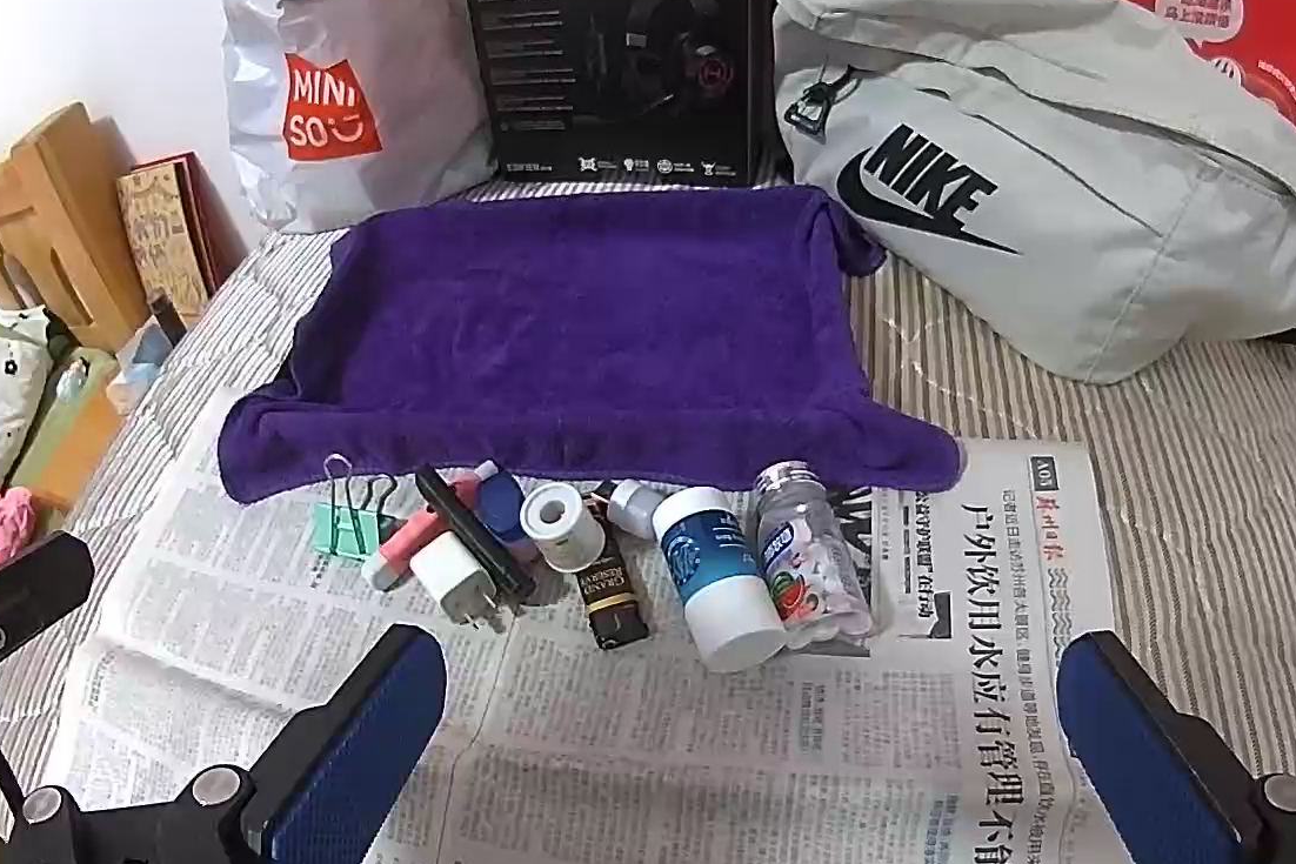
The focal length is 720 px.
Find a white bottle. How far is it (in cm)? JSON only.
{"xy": [734, 621], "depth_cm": 27.8}
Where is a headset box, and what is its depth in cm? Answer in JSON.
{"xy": [622, 37], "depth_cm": 45.8}
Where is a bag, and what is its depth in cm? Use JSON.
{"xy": [1041, 148], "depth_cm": 35.0}
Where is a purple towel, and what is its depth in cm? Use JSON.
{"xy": [662, 334], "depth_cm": 42.7}
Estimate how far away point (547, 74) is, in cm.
48.5
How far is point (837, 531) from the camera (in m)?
0.317
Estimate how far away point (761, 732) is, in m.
0.271
